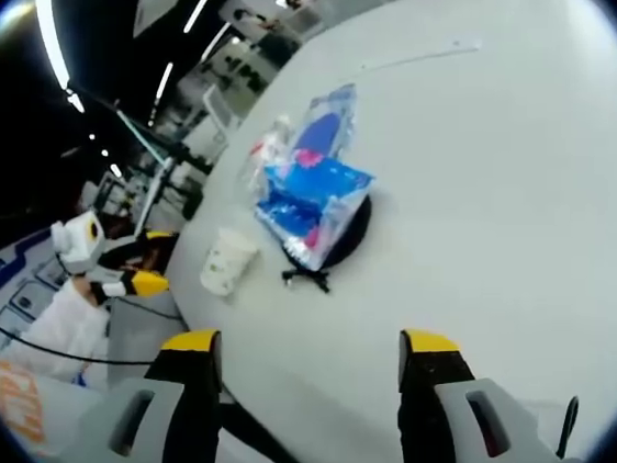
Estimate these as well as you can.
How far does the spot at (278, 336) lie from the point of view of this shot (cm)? 23.1 centimeters
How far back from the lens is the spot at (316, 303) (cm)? 22.0 centimeters
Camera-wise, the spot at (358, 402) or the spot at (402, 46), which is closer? the spot at (358, 402)
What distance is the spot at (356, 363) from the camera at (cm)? 16.6 centimeters
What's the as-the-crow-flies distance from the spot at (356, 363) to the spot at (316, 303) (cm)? 7.3 centimeters
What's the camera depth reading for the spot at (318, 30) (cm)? 182.6 centimeters
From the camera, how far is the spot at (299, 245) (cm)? 23.0 centimeters
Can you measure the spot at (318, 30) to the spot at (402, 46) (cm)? 237.7 centimeters
